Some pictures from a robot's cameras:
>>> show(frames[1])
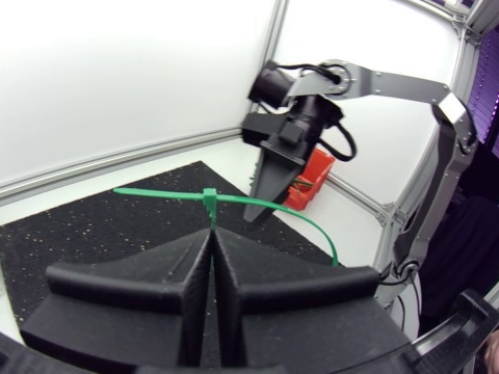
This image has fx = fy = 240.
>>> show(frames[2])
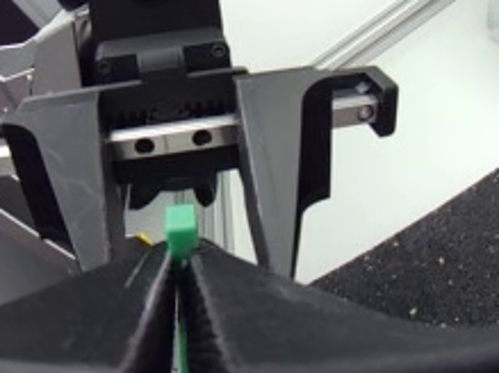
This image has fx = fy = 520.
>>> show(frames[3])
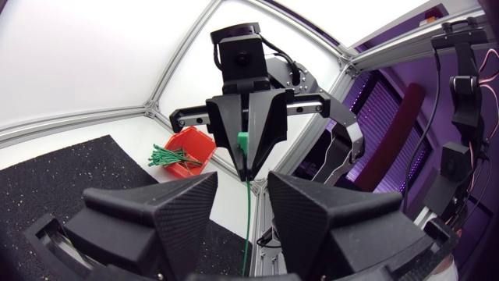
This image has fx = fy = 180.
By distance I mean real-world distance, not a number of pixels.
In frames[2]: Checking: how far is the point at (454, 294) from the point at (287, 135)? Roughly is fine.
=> 0.34 m
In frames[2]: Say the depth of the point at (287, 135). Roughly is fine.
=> 0.14 m
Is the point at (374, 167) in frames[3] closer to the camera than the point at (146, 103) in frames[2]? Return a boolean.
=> false
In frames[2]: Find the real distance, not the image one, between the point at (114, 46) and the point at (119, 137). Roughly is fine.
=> 0.03 m
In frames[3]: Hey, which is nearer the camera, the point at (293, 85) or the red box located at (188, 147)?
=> the point at (293, 85)
